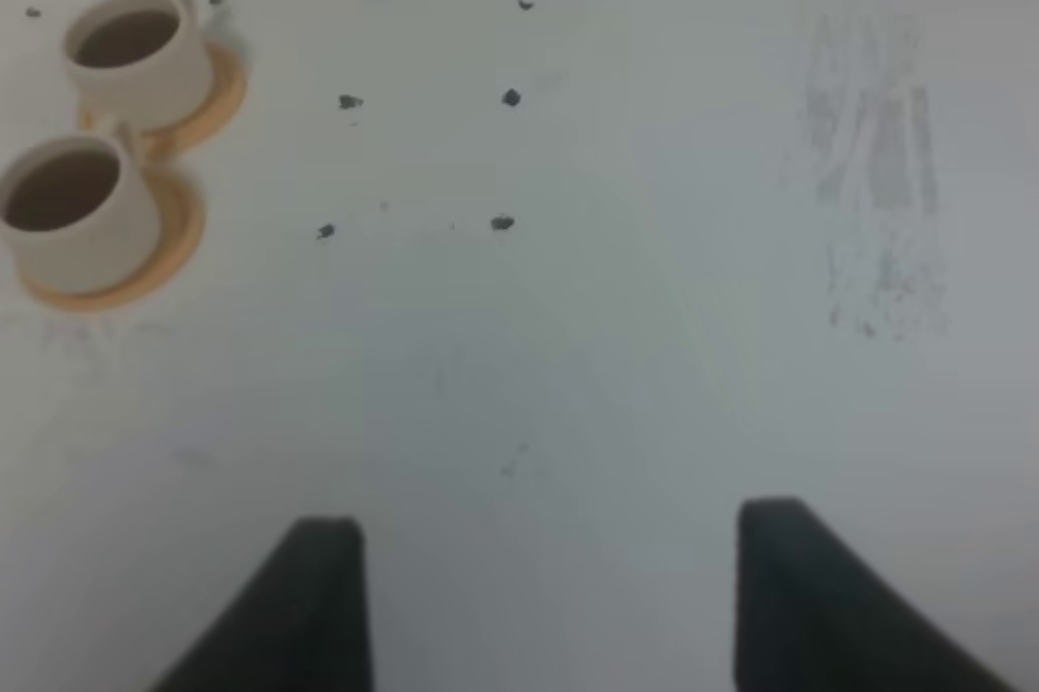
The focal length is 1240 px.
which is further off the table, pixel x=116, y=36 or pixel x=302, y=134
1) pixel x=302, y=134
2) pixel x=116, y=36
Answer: 2)
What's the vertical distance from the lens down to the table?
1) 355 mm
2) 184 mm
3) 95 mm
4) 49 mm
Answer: 1)
